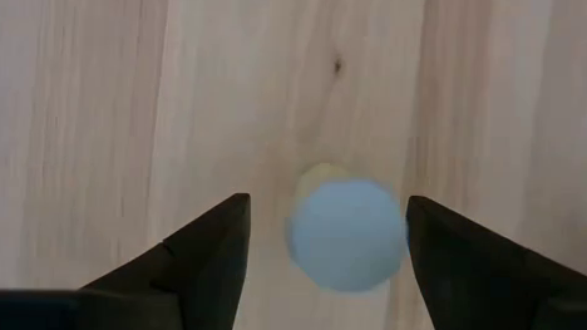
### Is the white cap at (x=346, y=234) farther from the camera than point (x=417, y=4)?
No

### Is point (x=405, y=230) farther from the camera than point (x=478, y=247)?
Yes

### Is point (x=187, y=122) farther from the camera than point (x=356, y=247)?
Yes

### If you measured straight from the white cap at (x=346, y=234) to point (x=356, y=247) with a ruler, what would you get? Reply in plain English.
Measured in 3D, the distance from the white cap at (x=346, y=234) to point (x=356, y=247) is 0.4 centimeters.

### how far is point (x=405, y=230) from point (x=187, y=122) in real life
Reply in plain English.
The real-world distance between point (x=187, y=122) and point (x=405, y=230) is approximately 9.3 centimeters.

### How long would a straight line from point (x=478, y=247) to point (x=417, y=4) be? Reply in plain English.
The distance separating point (x=478, y=247) and point (x=417, y=4) is roughly 11.1 centimeters.

